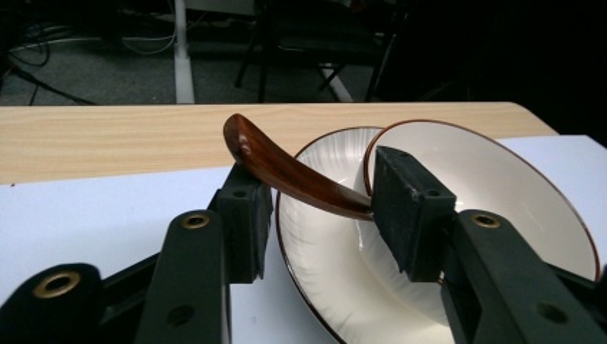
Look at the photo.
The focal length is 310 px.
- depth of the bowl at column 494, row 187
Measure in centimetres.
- 18.3 centimetres
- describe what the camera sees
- A black two-finger gripper is over a table with a brown wooden spoon and two cream dishes with brown rims, with cables and chair legs in the dark background.
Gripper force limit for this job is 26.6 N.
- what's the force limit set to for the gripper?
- 26.6 N
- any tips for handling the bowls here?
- Grip gently, they may chip
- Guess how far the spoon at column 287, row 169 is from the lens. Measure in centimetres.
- 7.8 centimetres
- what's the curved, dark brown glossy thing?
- It looks like a wooden spoon.
